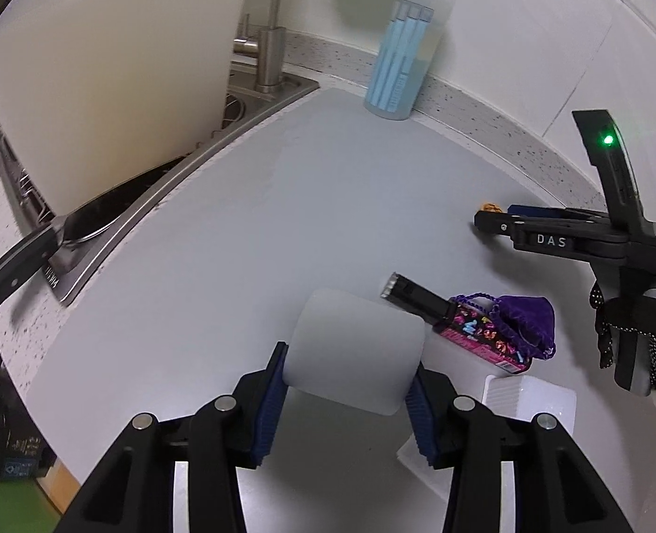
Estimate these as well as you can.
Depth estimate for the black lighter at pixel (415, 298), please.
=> 18.4 cm.
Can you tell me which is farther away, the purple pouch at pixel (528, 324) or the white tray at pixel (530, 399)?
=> The purple pouch.
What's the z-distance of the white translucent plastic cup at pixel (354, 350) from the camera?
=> 9.6 cm.
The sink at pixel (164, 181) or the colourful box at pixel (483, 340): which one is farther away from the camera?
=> The sink.
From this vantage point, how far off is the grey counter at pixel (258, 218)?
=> 21.9 cm.
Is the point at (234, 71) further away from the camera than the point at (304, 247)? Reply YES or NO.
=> YES.
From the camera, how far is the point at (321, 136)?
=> 28.7 cm.
